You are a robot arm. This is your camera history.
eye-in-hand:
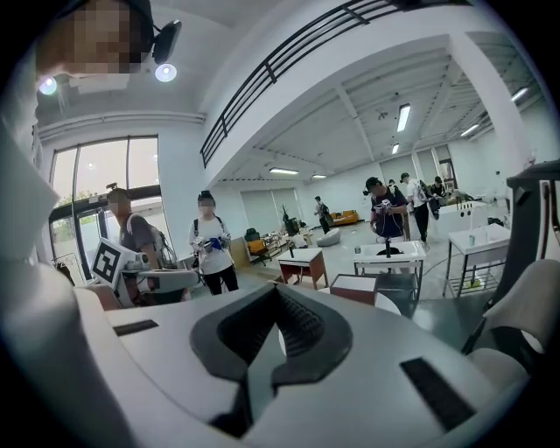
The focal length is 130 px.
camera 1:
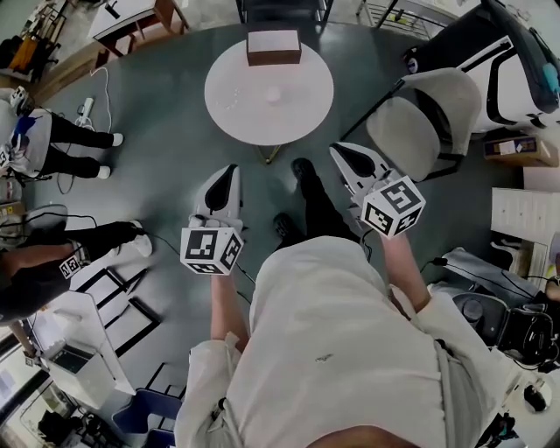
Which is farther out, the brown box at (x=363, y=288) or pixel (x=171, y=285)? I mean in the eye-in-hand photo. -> The brown box at (x=363, y=288)
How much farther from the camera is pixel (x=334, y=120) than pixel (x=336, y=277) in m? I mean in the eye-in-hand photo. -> 1.5 metres
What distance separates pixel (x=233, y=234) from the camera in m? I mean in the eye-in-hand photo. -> 4.2 metres
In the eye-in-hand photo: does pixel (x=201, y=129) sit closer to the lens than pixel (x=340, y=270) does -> Nope
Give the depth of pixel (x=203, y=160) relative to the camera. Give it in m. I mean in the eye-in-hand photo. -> 3.7 metres
